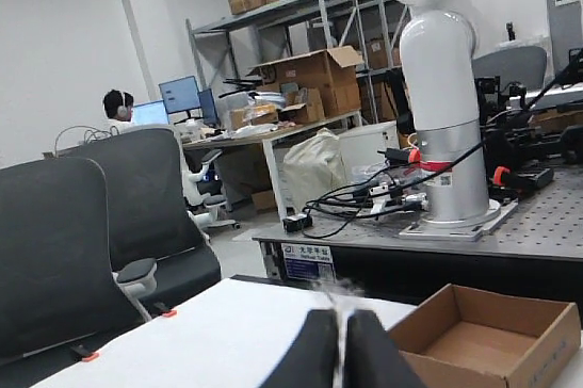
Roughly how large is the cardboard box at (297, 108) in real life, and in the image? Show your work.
Actual size ≈ 29.8 cm
Opposite edges: (282, 112), (322, 103)
Apparent size = √((322 − 282)² + (112 − 103)²) = 41 px
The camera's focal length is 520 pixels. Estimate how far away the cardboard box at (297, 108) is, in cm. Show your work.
Depth = focal length × actual size ÷ apparent size = 520 × 29.8 ÷ 41 = 378.0 cm
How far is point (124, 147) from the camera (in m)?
2.037
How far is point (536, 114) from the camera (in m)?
1.205
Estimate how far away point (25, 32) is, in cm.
382.7
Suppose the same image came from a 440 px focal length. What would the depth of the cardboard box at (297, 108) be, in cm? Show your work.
Depth = focal length × actual size ÷ apparent size = 440 × 29.8 ÷ 41 = 319.8 cm
